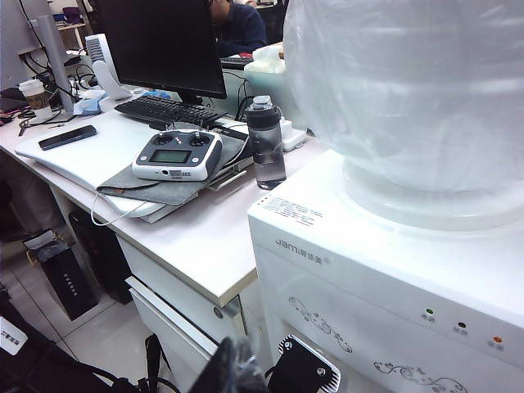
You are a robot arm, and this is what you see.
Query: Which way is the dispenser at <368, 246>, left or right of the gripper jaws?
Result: right
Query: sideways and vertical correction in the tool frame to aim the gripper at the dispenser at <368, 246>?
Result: Right 9.6 cm, then down 13.0 cm
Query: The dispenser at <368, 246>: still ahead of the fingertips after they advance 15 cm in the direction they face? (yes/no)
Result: Yes
